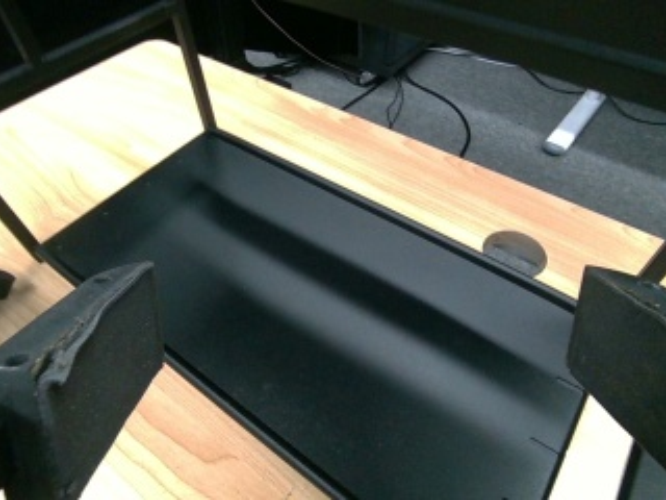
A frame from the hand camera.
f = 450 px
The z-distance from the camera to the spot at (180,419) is 11.0 inches.
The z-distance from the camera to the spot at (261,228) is 14.4 inches.
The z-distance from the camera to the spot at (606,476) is 10.1 inches.
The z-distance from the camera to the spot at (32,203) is 15.9 inches.
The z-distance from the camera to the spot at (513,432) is 10.4 inches.
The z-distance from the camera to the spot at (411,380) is 11.2 inches.
